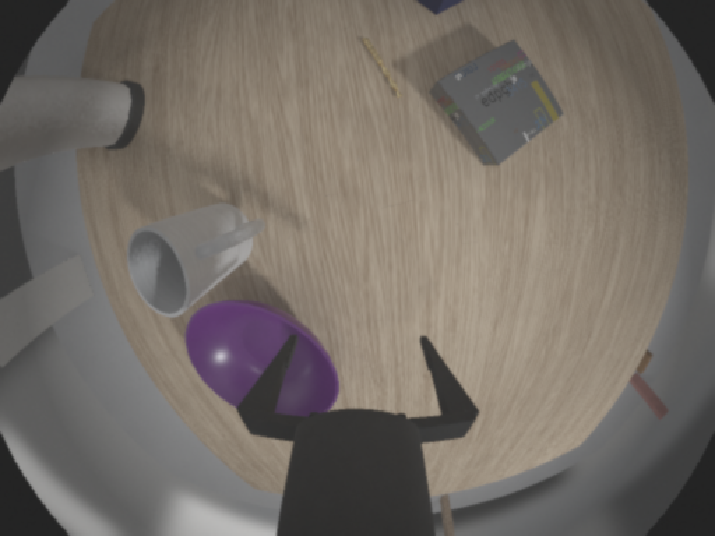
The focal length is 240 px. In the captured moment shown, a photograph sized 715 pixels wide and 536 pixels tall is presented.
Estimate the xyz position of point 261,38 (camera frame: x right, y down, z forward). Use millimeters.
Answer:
(-90, -215, 144)

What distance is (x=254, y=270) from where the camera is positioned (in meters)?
0.230

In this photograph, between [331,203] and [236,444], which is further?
[236,444]

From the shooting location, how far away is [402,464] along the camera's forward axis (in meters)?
0.061

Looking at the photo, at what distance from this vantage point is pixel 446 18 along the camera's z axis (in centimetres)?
13.0

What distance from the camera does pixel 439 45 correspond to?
144 mm

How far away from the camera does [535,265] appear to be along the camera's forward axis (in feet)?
0.706

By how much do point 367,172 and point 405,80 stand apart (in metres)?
0.091

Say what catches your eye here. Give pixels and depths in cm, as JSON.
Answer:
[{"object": "mug", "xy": [185, 239], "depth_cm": 12.8}, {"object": "bowl", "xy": [247, 349], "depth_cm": 26.4}, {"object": "box", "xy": [497, 102], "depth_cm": 13.8}]

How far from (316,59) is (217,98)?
0.331ft

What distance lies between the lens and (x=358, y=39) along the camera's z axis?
0.482 feet

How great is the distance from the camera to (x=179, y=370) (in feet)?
0.994

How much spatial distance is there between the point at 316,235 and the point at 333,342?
11.9 cm

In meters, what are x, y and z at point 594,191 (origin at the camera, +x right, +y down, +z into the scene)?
(0.275, -0.088, 0.178)

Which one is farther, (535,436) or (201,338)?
(535,436)

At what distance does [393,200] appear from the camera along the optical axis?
20.1 cm

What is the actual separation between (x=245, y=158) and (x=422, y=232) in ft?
0.571

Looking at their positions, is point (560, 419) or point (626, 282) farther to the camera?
point (560, 419)
